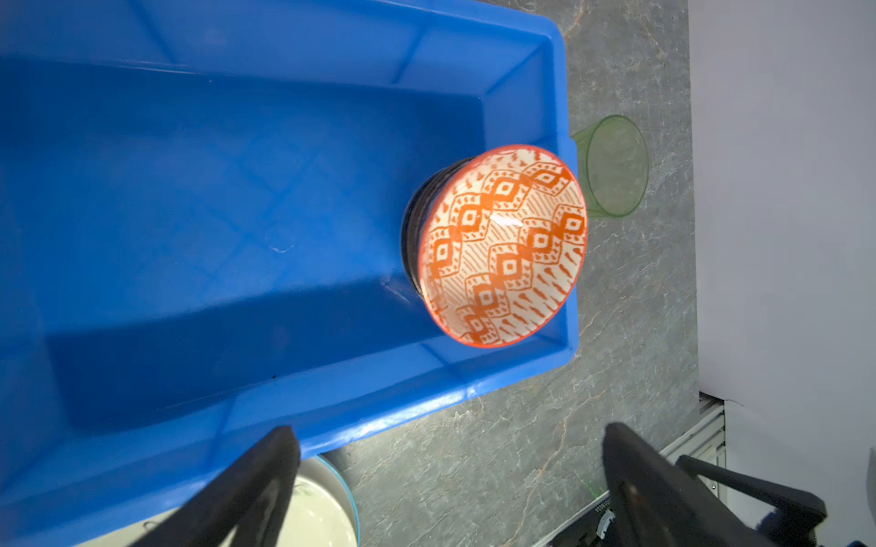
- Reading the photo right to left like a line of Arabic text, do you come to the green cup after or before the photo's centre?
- Before
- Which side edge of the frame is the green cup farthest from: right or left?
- Left
